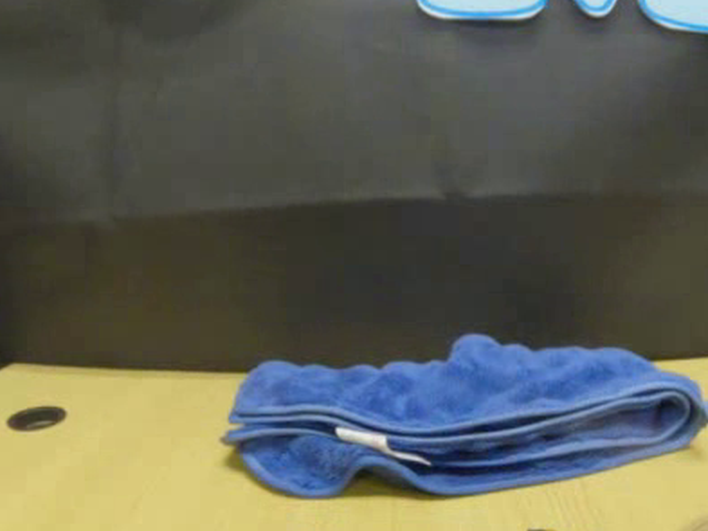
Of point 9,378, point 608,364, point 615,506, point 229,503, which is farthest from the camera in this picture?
point 9,378

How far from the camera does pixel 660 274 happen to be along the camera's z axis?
1.669ft

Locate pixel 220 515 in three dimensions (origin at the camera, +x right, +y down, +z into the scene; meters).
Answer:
(-0.087, 0.172, 0.318)

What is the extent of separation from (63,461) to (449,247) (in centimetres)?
39.1

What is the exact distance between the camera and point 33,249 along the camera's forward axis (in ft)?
1.840

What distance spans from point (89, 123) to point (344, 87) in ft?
0.867

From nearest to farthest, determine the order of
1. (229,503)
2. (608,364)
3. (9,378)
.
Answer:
(229,503) → (608,364) → (9,378)

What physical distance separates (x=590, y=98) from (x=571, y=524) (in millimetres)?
418

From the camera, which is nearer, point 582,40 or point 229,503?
point 229,503

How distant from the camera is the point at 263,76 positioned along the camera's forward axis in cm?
51.3

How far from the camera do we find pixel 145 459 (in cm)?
39.3

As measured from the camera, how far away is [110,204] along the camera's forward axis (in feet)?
1.781

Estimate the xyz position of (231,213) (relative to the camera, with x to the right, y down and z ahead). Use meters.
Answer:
(-0.116, -0.056, 0.534)

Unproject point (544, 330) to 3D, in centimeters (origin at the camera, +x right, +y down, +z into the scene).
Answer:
(18.3, 7.1, 53.0)

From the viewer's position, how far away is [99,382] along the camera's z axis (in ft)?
1.843

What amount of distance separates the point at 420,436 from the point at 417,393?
72 millimetres

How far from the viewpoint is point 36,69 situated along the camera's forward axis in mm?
526

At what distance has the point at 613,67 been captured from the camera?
0.480 m

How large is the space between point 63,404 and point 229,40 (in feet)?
1.401

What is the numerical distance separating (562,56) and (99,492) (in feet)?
1.840

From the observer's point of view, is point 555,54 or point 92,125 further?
point 92,125

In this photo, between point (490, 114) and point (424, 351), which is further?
point (424, 351)

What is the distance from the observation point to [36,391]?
532mm
